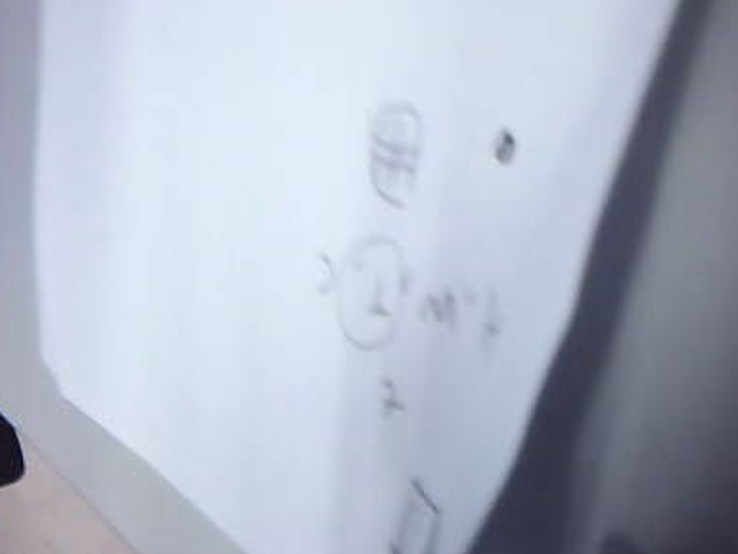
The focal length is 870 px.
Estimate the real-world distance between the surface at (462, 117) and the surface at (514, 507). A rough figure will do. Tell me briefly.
Best guess: 2 inches.
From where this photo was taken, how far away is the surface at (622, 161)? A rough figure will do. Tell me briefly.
It's roughly 4 inches from the lens.
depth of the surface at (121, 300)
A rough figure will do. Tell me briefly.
Somewhere near 8 inches.
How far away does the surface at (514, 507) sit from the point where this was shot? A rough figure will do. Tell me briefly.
Approximately 4 inches.
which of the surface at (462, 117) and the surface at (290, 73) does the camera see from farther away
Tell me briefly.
The surface at (290, 73) is farther.
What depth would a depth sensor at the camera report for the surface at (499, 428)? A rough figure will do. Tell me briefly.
Estimated at 5 inches.
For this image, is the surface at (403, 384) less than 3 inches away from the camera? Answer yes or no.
no
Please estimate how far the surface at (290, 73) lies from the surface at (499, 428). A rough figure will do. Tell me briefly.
Just about 3 inches.
